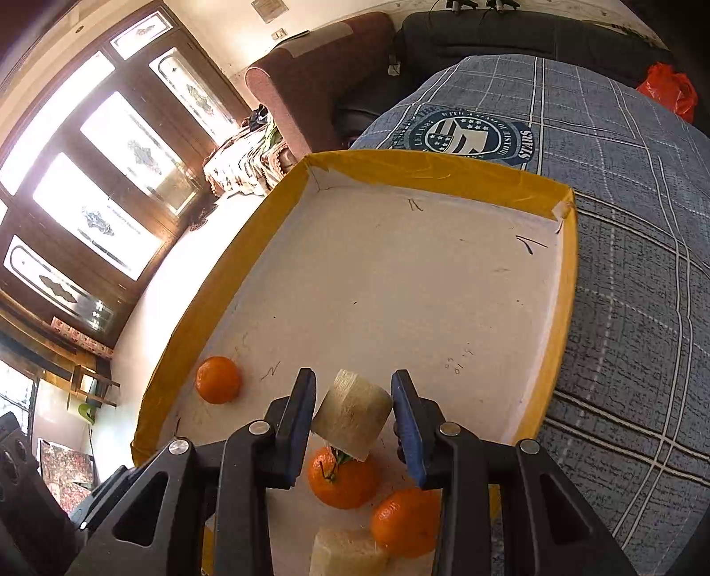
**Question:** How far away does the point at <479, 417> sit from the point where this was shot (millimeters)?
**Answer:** 122

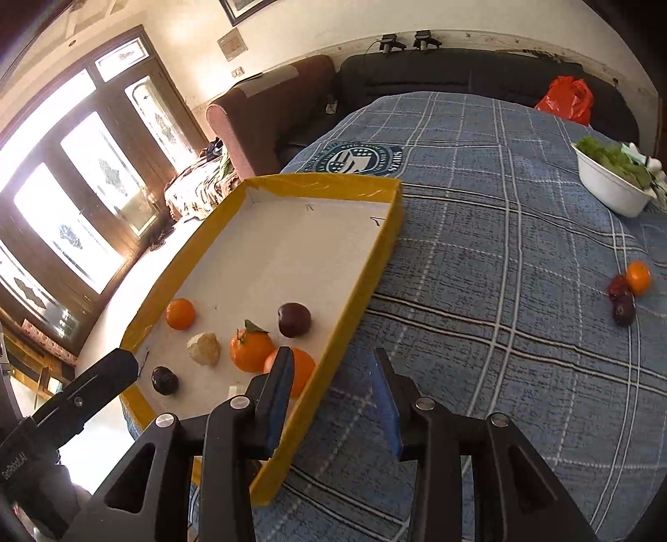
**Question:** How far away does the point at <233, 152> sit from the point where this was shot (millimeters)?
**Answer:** 1190

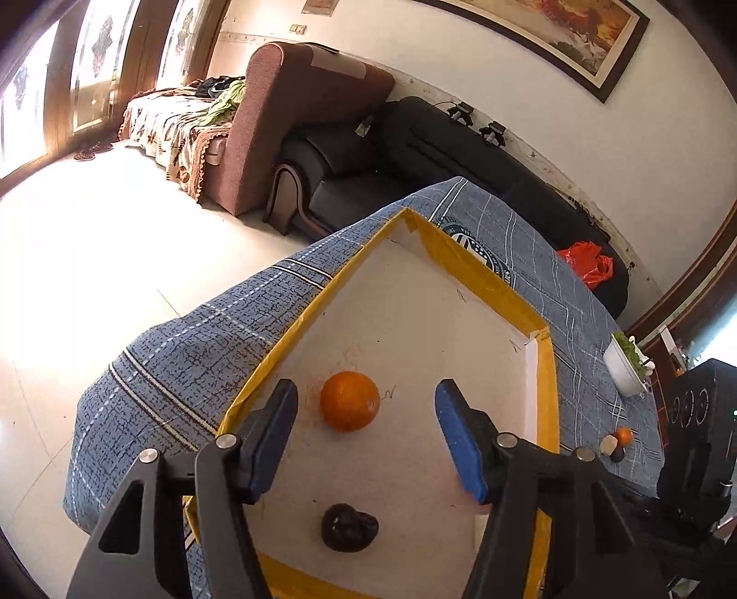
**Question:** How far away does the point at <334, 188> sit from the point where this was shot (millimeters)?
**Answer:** 1133

